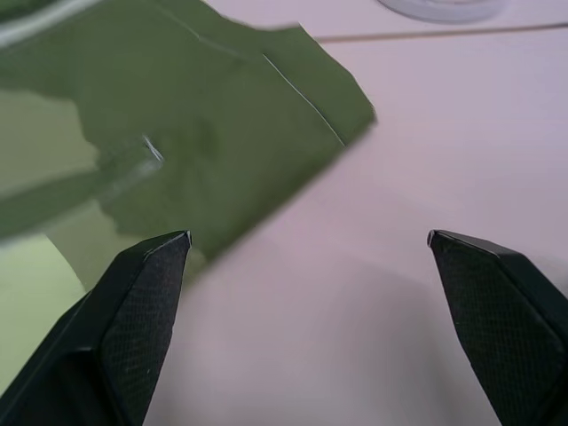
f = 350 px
### Need depth of pixel 321,216 from the camera. (in cm) Tell me briefly.
Roughly 12.6 cm.

### Check whether the distance from the camera to pixel 232,209 is below 5.6 cm. Write 1 for yes and 0 for no.
0

### distance from camera to pixel 522,398 (cm)? Tell me briefly.
Estimated at 6.3 cm.

### For this image, determine the depth of pixel 342,287. (in cm) Tell me briefly.
Approximately 10.9 cm.

